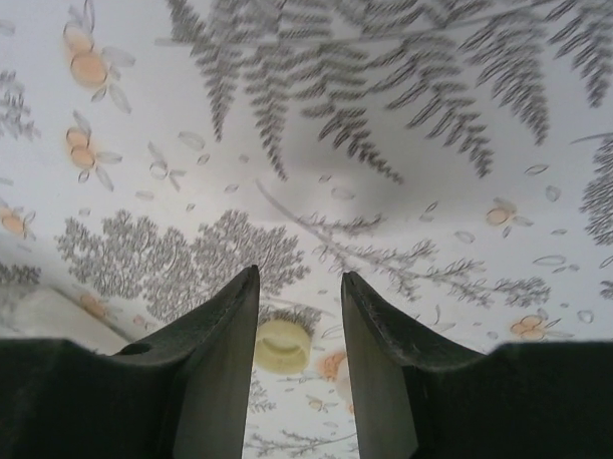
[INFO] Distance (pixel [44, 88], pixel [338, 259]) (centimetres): 13
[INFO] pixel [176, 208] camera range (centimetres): 17
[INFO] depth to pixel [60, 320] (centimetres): 21
